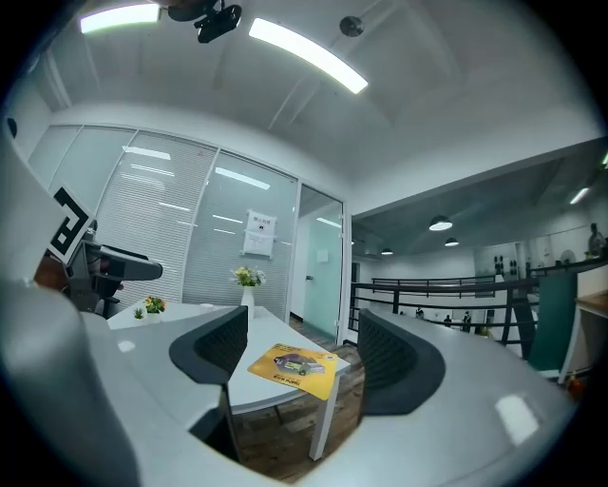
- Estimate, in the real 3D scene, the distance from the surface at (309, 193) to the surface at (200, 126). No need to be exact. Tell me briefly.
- Around 1.7 m.
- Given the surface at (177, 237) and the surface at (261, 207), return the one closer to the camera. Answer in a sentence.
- The surface at (177, 237) is nearer.
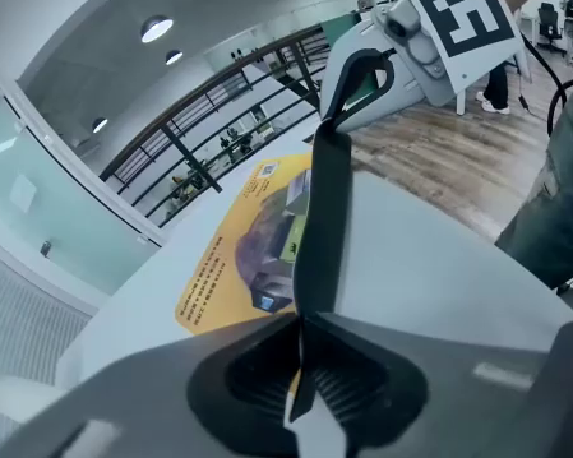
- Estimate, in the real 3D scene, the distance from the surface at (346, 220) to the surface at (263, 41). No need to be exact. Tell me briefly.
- Around 7.1 m.
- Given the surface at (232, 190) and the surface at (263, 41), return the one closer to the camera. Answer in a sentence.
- The surface at (232, 190) is nearer.
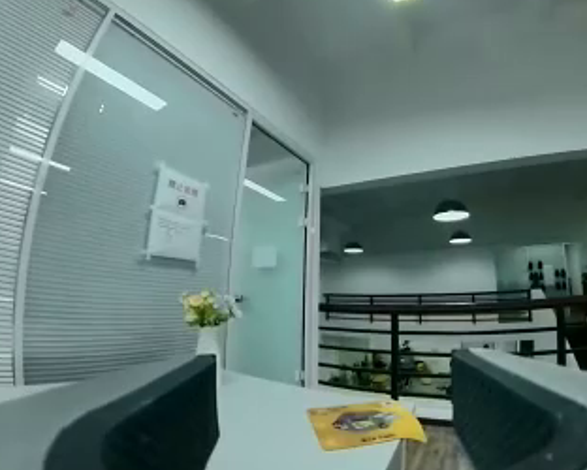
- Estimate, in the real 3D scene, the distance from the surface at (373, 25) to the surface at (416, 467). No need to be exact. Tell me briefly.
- Around 3.4 m.
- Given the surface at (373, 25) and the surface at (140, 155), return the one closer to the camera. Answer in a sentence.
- The surface at (140, 155) is nearer.
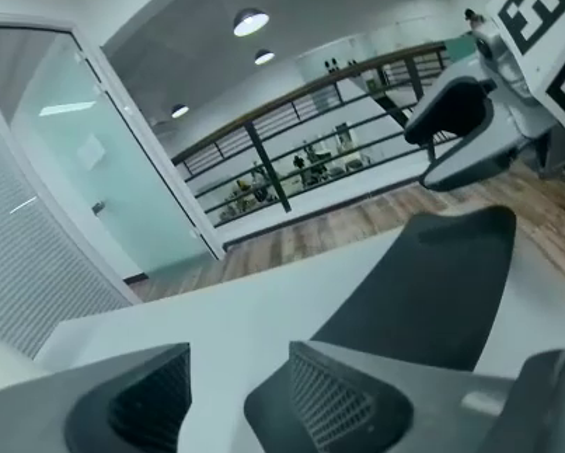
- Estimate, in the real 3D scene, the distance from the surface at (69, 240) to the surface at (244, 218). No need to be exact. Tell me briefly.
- Around 1.5 m.
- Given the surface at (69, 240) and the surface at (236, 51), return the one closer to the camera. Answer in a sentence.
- The surface at (69, 240) is nearer.
